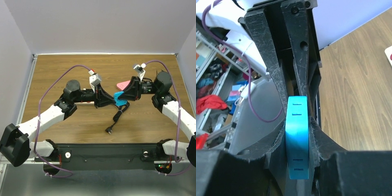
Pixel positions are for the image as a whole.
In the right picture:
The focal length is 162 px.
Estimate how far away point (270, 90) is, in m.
0.85
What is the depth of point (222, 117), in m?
1.98
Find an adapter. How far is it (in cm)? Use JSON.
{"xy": [297, 138], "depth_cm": 11.2}
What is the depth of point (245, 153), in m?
0.07
